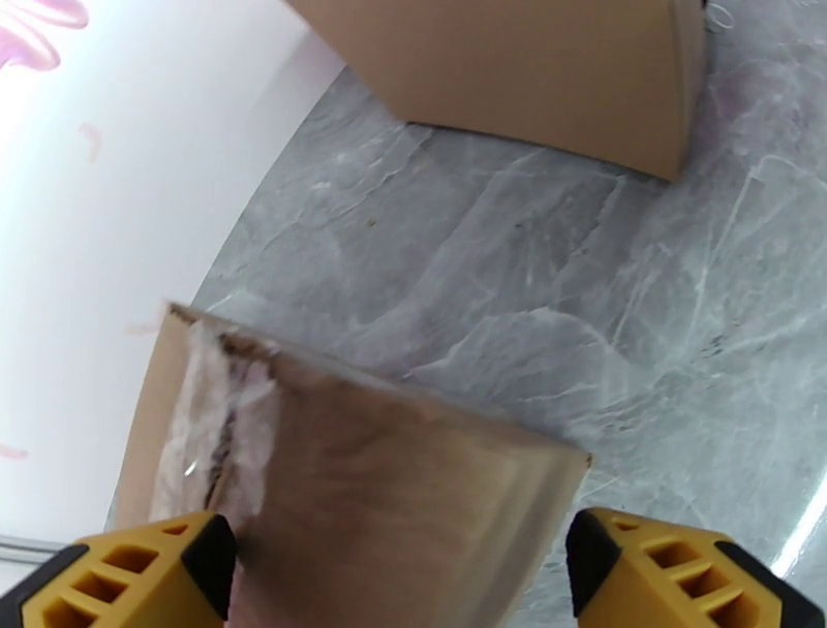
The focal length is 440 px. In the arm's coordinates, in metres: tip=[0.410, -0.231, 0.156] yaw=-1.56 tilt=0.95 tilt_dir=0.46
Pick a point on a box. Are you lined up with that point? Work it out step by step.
Box: pixel (587, 76)
Going straight down, the gripper lands at: (549, 493)
Error right in the image ≈ 0.065 m
Error up in the image ≈ 0.184 m
Image right, in the arm's axes = (cos(yaw), sin(yaw)) = (cos(-1.56), sin(-1.56)) = (0.011, -1.000)
Image up, in the arm's axes = (-sin(yaw), cos(yaw)) = (1.000, 0.011)
Move = error right × image right + error up × image up = 0.065 × (0.011, -1.000) + 0.184 × (1.000, 0.011) = (0.185, -0.063) m
Target = tip + move = (0.410, -0.231) + (0.185, -0.063) = (0.595, -0.294) m
Distance to move = √(0.185² + (-0.063)²) = 0.195 m
Lined up (within 0.02 m)? 0.195 ≥ 0.02, so no
